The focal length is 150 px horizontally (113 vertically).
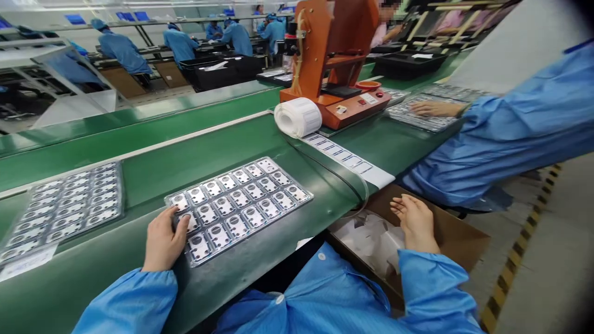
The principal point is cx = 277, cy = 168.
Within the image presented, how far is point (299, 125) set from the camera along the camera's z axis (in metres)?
0.506

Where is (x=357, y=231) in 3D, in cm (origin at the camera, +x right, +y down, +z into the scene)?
(39.3, 41.6, 73.1)

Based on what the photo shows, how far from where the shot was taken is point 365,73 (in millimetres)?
1183

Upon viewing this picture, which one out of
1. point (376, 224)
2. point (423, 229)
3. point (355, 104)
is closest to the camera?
point (423, 229)

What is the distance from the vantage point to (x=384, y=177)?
0.439 meters

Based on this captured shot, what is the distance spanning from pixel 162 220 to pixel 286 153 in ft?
1.332

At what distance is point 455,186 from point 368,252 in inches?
20.70

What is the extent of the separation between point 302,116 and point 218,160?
34.6cm

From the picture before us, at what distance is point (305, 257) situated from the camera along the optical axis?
1.221 ft

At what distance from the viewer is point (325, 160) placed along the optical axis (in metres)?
0.493

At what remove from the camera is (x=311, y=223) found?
350 mm

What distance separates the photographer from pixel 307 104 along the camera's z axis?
0.486m

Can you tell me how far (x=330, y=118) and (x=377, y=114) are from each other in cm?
28.8

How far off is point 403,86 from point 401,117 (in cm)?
91.9

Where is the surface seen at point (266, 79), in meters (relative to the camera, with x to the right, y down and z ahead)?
(-0.090, -0.909, 1.145)

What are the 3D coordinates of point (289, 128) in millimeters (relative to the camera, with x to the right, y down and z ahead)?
(43, -197, 551)

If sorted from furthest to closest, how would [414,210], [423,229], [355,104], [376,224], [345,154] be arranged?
[376,224] → [355,104] → [345,154] → [414,210] → [423,229]

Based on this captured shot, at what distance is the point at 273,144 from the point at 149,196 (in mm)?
451

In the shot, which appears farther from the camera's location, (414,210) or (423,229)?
(414,210)

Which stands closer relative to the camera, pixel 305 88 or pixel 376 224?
pixel 305 88

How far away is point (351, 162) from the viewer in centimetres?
48.0

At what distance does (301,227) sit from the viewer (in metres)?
0.345
